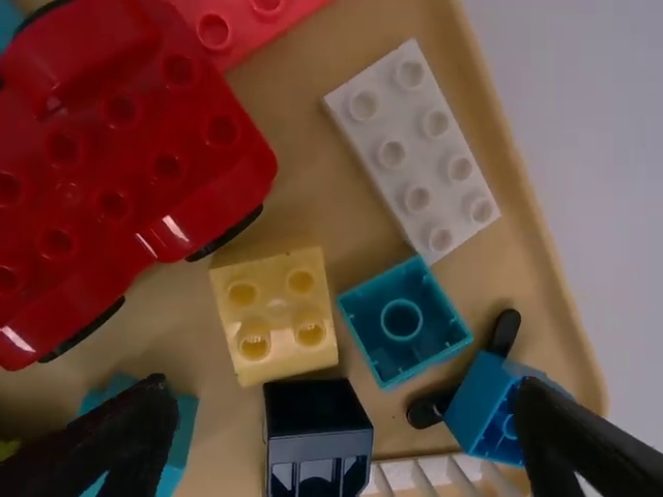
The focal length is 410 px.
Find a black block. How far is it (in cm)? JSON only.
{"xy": [318, 425], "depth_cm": 12.6}
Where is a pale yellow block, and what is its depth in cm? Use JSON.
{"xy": [288, 346], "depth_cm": 12.4}
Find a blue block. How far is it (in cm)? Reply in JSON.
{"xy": [493, 405], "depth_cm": 14.0}
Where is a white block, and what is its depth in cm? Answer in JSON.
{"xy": [415, 156], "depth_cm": 12.9}
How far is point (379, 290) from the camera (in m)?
0.14
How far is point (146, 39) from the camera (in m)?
0.09
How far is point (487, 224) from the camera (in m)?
0.14
